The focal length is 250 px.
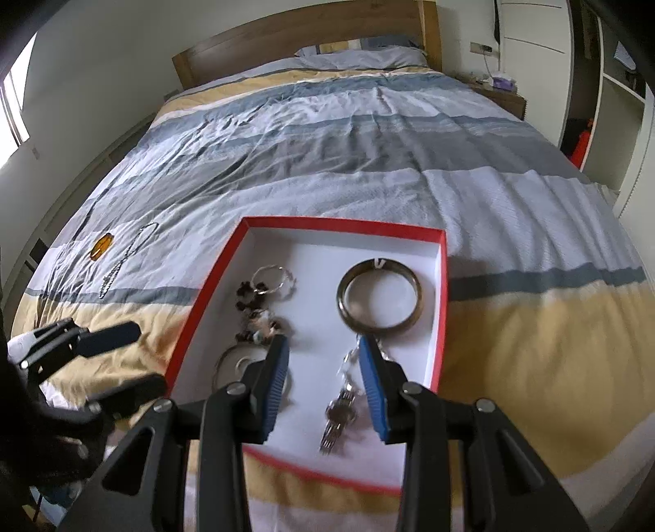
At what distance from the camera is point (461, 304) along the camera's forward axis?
0.19 metres

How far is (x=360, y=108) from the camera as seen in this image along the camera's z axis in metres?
0.52

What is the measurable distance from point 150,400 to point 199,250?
0.765 ft

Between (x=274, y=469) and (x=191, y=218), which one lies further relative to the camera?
(x=191, y=218)

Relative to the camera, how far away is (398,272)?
8.65 inches

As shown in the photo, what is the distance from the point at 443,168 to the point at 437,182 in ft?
0.14

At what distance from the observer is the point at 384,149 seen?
36.1cm

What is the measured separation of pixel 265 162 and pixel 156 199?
0.26 m

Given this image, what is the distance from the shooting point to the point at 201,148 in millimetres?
564

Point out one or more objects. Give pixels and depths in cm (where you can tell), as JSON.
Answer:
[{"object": "wristwatch", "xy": [340, 413], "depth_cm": 16.2}, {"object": "brown bangle", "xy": [379, 297]}]

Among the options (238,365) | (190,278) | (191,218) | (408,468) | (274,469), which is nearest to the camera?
(408,468)

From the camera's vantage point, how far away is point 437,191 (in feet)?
0.91

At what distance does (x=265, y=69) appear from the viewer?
1.05 meters

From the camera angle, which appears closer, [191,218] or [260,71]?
[191,218]

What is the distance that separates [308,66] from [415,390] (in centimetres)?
151.0

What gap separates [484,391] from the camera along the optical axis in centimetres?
14.5

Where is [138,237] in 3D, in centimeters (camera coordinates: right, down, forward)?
(-33.6, -6.7, 36.1)

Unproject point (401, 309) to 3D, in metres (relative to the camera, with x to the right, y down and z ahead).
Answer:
(0.066, 0.029, 0.205)
